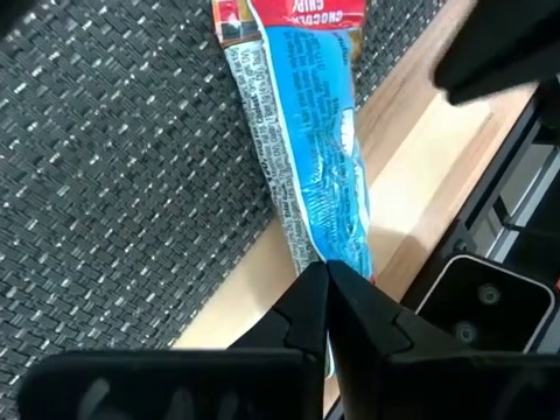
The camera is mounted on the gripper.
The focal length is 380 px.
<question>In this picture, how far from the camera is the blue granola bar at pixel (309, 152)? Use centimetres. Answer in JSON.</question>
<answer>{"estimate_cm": 10.9}</answer>
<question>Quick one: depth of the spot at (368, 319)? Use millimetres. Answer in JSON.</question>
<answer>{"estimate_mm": 70}</answer>
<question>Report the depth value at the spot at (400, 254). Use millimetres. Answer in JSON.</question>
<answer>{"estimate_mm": 167}</answer>
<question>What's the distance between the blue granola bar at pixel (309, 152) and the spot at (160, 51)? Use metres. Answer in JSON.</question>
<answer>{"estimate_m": 0.048}</answer>
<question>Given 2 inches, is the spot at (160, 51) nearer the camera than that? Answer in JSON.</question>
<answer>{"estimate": false}</answer>
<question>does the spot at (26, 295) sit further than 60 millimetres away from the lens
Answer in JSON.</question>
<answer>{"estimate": true}</answer>
